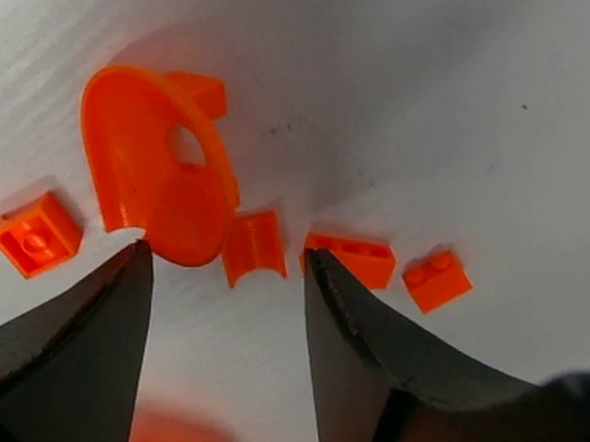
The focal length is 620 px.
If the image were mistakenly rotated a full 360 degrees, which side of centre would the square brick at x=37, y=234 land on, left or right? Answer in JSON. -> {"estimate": "left"}
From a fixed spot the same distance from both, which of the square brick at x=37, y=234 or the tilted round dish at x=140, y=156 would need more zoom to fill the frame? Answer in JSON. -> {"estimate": "the square brick"}
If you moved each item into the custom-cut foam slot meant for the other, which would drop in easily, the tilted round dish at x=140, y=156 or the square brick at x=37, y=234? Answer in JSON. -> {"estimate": "the square brick"}
